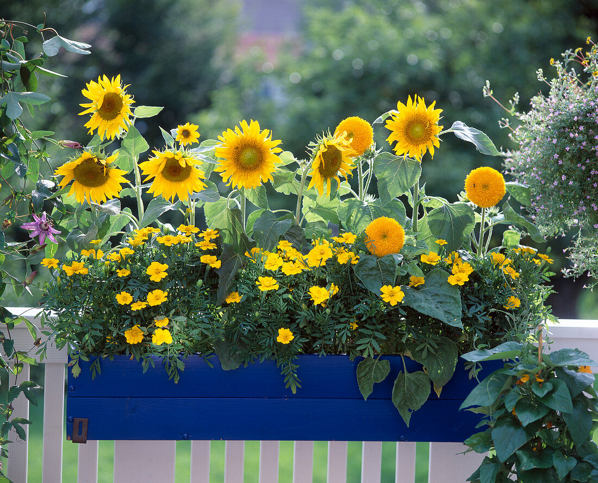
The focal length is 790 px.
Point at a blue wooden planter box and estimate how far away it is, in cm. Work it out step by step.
Pixel: (257, 403)
Endpoints: (69, 400), (479, 415)
Size in the image = √((479 − 69)² + (415 − 400)²) = 410 px
Real size ≈ 87.6 cm
Depth = focal length × real size ÷ size in the image = 790 × 87.6 ÷ 410 = 168.8 cm
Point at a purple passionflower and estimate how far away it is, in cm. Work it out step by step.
Pixel: (41, 228)
Endpoints: (23, 223), (57, 242)
Size in the image = √((57 − 23)² + (242 − 223)²) = 39 px
Real size ≈ 8.6 cm
Depth = focal length × real size ÷ size in the image = 790 × 8.6 ÷ 39 = 174.2 cm
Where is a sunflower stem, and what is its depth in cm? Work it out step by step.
Pixel: (481, 233)
Endpoints: (479, 256), (484, 207)
Size in the image = √((484 − 479)² + (256 − 207)²) = 49 px
Real size ≈ 11.5 cm
Depth = focal length × real size ÷ size in the image = 790 × 11.5 ÷ 49 = 185.4 cm
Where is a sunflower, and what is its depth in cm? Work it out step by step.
Pixel: (92, 178)
Endpoints: (54, 172), (125, 182)
Size in the image = √((125 − 54)² + (182 − 172)²) = 72 px
Real size ≈ 15.4 cm
Depth = focal length × real size ÷ size in the image = 790 × 15.4 ÷ 72 = 169.0 cm
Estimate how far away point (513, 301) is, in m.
1.675
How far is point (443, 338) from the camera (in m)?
1.666
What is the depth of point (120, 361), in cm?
167.3
